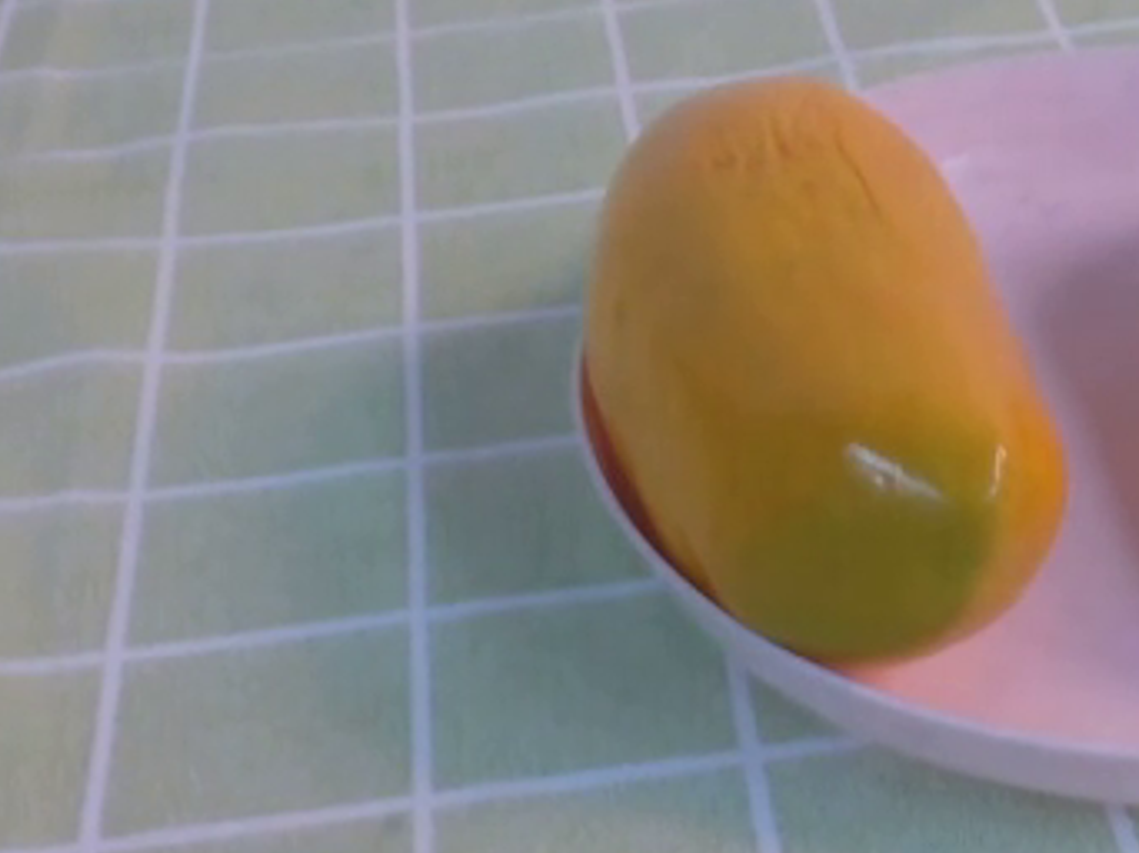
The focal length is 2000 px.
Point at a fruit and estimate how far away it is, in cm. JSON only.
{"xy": [827, 424], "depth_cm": 26.9}
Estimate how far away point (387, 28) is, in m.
0.479
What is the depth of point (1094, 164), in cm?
39.9
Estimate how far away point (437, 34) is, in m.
0.474
